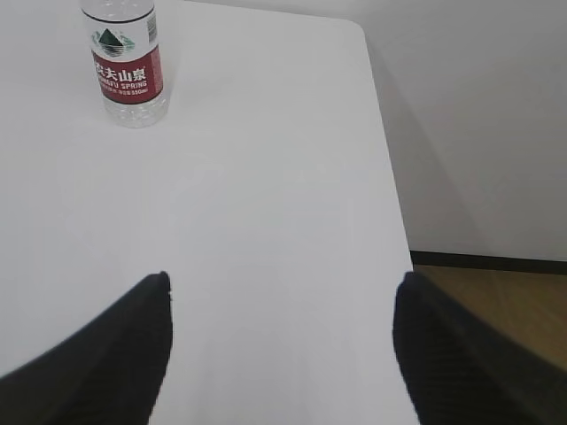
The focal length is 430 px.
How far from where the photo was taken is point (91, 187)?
1.356 ft

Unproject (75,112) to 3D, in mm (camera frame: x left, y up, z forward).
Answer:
(225, 90, 470)

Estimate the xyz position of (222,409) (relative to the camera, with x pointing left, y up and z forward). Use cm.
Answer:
(4.4, -15.1, 31.0)

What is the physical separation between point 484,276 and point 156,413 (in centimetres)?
132.9

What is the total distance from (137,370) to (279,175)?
1.208 ft

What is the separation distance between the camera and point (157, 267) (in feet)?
1.216

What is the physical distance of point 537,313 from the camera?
4.428 feet

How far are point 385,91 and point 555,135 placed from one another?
1.186ft

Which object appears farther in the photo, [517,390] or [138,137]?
[138,137]

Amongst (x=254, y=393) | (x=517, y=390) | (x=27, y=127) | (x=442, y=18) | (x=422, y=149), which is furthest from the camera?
(x=422, y=149)

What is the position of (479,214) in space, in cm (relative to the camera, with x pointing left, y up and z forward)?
(-49.0, -4.6, 110.2)

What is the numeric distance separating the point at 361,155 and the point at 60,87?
0.346 meters

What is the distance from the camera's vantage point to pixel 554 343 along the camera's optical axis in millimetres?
1293

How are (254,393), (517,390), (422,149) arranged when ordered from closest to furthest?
(517,390)
(254,393)
(422,149)

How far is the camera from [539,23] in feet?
2.174

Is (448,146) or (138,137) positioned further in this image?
(448,146)

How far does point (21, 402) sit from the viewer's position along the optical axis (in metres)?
0.064

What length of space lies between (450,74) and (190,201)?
1.784 ft

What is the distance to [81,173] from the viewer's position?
16.61 inches

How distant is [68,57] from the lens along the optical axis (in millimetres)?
523

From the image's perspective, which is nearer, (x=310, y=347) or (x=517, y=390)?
(x=517, y=390)

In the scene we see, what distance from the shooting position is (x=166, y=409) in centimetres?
30.5

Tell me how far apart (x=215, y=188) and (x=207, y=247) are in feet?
0.226
